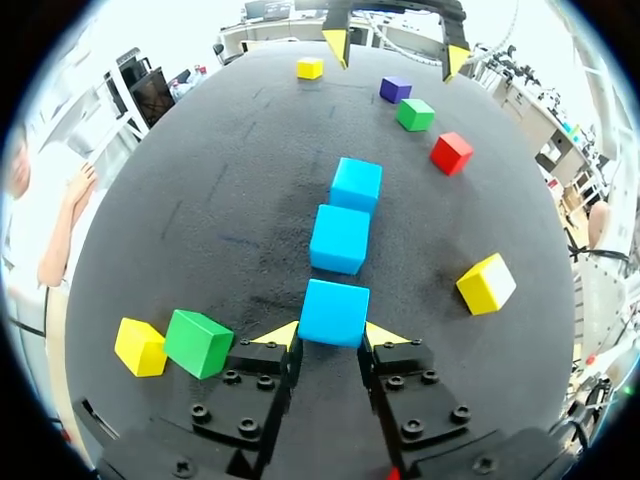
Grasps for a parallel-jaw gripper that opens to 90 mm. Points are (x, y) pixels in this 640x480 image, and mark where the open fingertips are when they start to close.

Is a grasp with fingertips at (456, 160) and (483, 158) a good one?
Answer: No

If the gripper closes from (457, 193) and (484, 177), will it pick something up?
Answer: No

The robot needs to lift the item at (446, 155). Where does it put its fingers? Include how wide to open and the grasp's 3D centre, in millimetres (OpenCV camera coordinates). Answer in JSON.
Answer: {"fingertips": [[436, 170], [470, 162]], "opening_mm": 62, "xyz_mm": [129, -81, 178]}

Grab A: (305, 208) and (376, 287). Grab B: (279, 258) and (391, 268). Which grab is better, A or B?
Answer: B

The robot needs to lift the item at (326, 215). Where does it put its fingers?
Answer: [[297, 240], [377, 254]]

